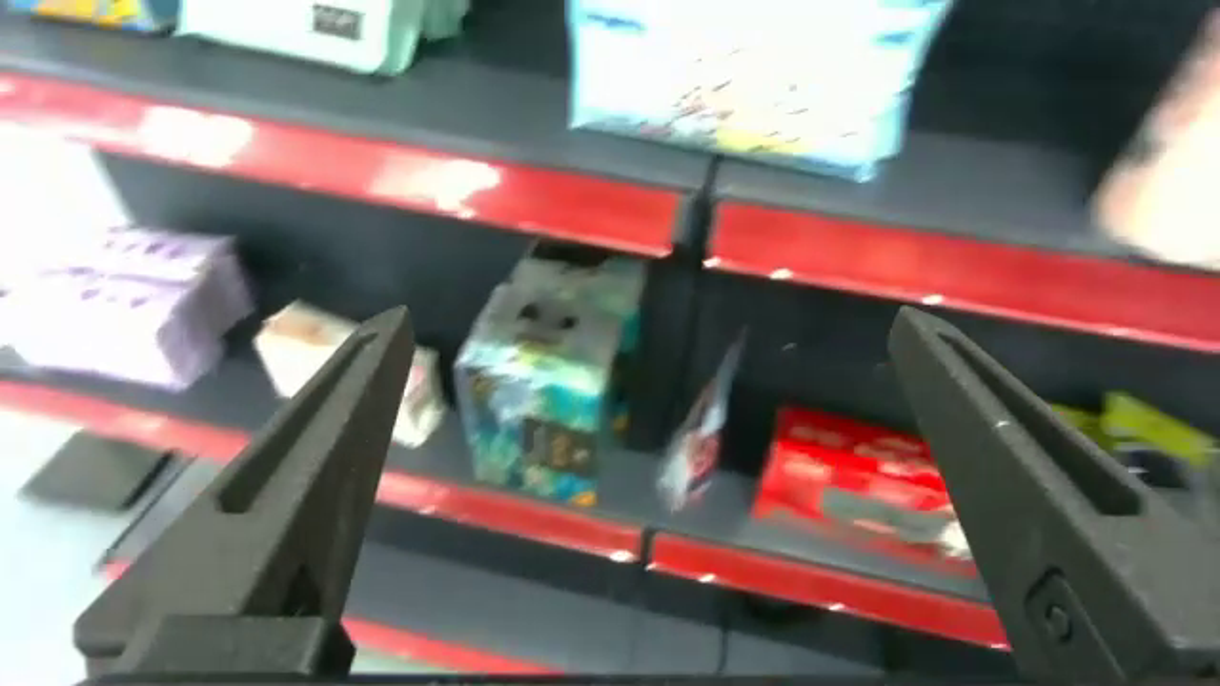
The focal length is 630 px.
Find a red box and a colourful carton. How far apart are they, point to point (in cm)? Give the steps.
Red box: pixel (868, 475), depth ≈ 59.6 cm
Colourful carton: pixel (544, 372), depth ≈ 55.2 cm
Offset across the image ≈ 32.0 cm
Depth offset = 59.6 − 55.2 = 4.4 cm
Total distance = √(offset across the image² + depth offset²) = √(32.0² + 4.4²) = 32.3 cm
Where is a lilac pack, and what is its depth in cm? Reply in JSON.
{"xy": [124, 303], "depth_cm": 76.5}
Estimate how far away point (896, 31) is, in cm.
34.1
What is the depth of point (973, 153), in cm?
44.2
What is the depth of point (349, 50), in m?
0.458
